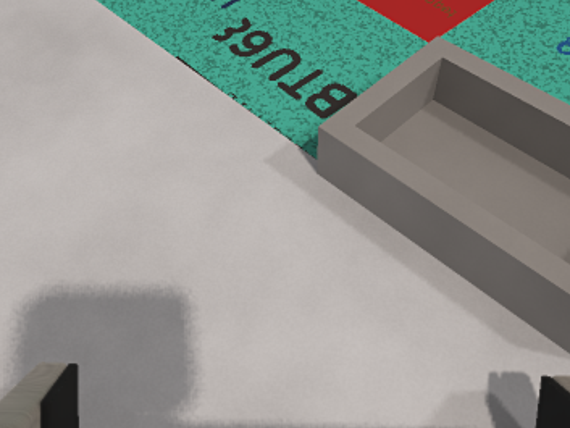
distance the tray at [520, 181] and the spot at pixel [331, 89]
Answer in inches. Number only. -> 2.9
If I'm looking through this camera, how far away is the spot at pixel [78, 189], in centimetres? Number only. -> 20.8
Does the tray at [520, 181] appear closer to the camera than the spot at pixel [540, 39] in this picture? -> Yes
